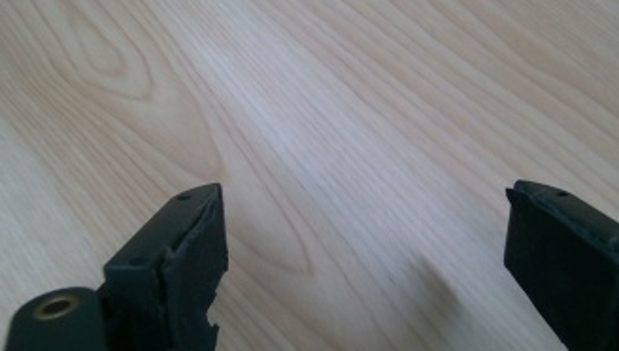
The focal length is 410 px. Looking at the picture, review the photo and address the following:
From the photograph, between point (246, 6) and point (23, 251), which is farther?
point (246, 6)

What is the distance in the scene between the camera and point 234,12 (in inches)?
6.45

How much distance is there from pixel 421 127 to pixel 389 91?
1.9cm

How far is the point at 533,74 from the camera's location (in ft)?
0.537

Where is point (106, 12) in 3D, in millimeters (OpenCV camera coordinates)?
(-77, -62, 160)

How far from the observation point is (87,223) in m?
0.128

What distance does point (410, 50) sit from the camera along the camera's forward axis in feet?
0.538

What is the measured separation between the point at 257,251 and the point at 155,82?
0.236ft

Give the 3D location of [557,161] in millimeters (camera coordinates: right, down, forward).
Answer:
(94, -5, 150)

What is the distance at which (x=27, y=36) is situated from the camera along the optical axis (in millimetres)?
152

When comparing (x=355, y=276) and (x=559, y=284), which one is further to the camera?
(x=355, y=276)

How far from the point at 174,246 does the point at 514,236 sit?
0.073m

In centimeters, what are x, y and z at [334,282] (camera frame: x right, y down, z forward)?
(0.8, 3.3, 12.7)

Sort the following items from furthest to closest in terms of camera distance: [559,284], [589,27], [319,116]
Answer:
[589,27] → [319,116] → [559,284]

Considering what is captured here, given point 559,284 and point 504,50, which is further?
point 504,50

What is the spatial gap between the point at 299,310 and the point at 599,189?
0.392ft

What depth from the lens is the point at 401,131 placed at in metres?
0.150

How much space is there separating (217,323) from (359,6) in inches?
5.19

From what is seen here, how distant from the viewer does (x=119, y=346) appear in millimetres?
64

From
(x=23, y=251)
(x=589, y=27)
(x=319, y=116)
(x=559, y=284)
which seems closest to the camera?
(x=559, y=284)

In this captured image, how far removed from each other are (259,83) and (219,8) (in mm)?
38

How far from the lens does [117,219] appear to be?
0.422 feet

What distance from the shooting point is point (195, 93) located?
149 millimetres
